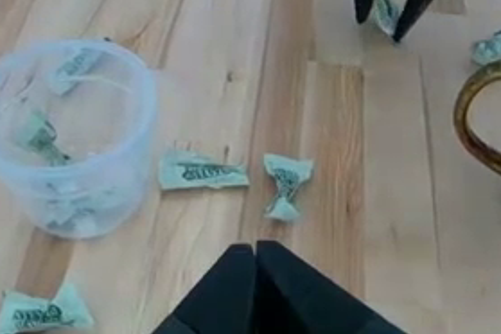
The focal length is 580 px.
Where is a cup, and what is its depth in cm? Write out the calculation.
Position in the image: (56, 114)
Edges: (58, 42), (58, 234)
Size in pixels = 234 - 42 = 192 px
Physical size ≈ 11.4 cm
Depth = focal length * physical size / size in pixels = 580 * 11.4 / 192 = 34.4 cm
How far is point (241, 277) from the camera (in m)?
0.087
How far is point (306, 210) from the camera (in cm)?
37.0
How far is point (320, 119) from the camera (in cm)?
41.9
